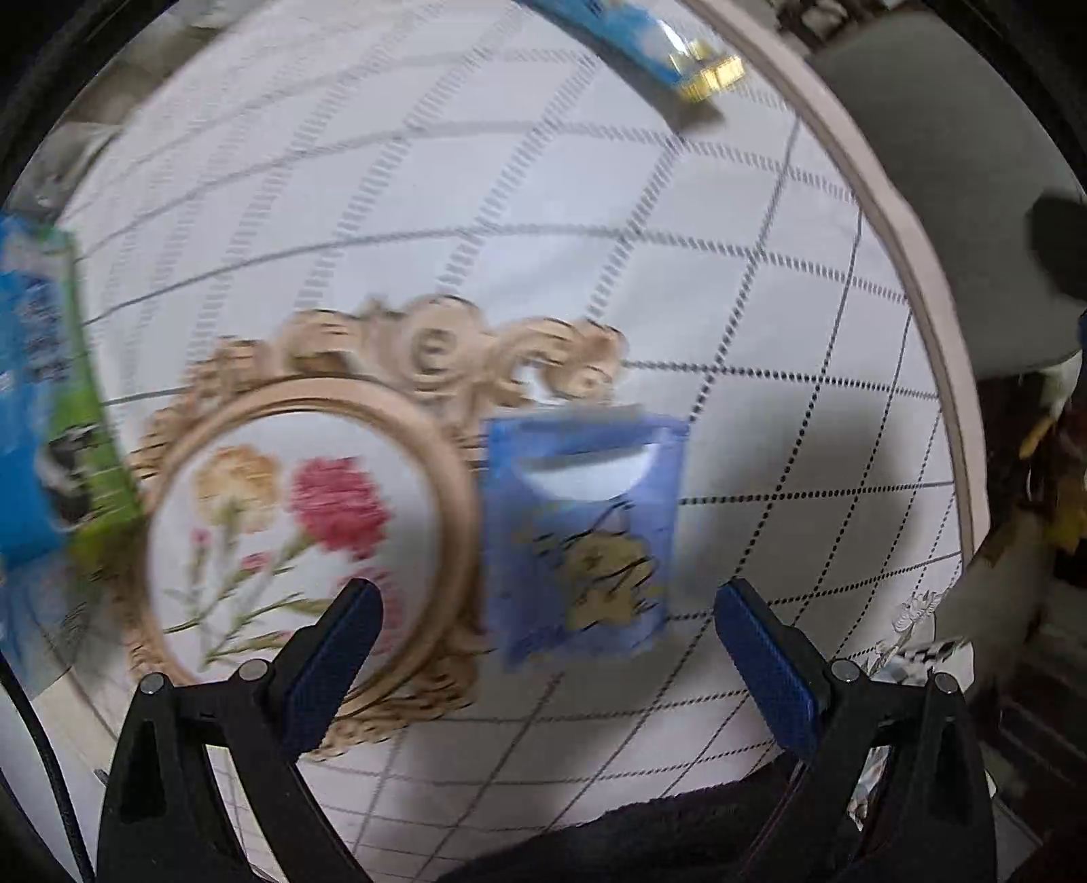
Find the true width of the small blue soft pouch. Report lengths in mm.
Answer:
That'd be about 70 mm.
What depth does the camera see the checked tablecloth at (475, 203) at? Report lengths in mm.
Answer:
Depth: 132 mm.
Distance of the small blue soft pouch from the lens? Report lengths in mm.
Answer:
About 146 mm.
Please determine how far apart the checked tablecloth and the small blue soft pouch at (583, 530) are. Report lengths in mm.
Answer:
127 mm
